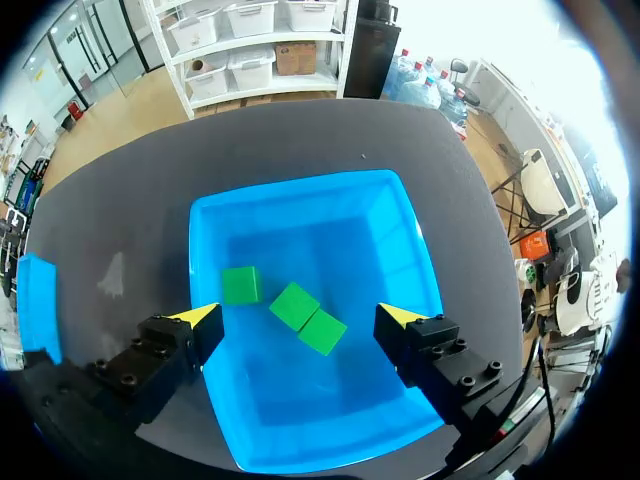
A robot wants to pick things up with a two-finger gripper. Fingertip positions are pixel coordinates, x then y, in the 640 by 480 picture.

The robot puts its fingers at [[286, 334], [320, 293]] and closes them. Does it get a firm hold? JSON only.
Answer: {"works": true}

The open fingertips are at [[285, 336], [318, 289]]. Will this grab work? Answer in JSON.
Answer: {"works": true}

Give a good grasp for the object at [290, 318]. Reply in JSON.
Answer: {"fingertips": [[288, 338], [327, 296]]}

